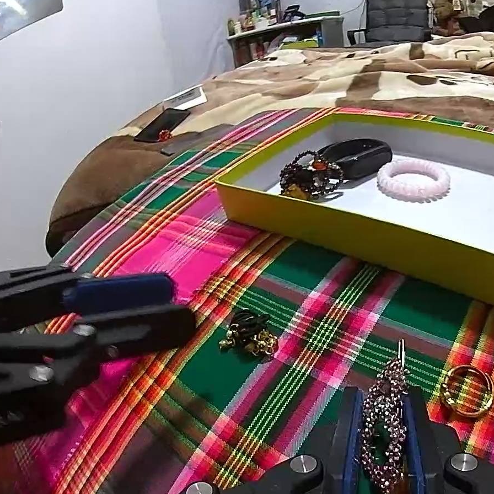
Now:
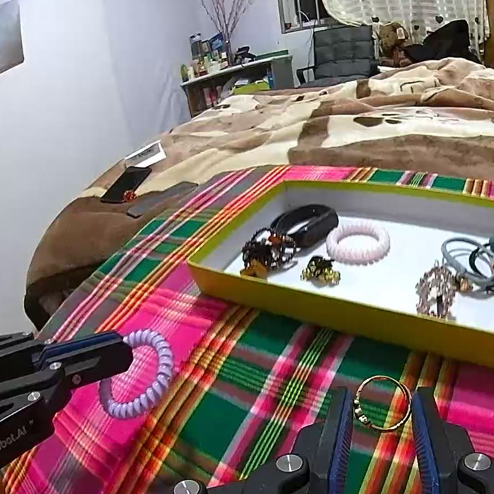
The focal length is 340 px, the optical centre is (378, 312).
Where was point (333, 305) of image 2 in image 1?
[387, 232]
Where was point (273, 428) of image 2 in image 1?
[295, 375]
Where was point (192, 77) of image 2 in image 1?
[239, 31]
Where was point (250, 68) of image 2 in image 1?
[299, 25]
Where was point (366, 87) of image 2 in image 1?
[420, 50]
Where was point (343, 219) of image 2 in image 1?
[398, 157]
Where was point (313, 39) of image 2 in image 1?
[366, 3]
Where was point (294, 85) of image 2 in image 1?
[344, 45]
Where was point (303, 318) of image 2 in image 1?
[345, 251]
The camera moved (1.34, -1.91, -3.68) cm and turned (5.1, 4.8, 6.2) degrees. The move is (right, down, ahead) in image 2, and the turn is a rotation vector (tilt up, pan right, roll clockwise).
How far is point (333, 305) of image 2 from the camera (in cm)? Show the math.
Same point in image 1: (387, 232)
Lens distortion: small
Without the rotation = (387, 232) rotated by (-5.1, -4.8, -6.2) degrees = (352, 264)
Parallax in y = 264 - 305 = -41 px
Pixels from centre = 264 - 312 = -48 px
Depth = (focal length · move down - pixels from centre · move ahead) / parallax = (340 · (-1.91) - (-48) · (-3.68)) / (-41) = (-649.4 - 176.64) / (-41) = -826.04 / (-41) = 20.1 cm
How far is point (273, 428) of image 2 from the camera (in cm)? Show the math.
Same point in image 1: (295, 375)
Lens distortion: too large to triangulate
Depth by eye ≈ 17.5 cm
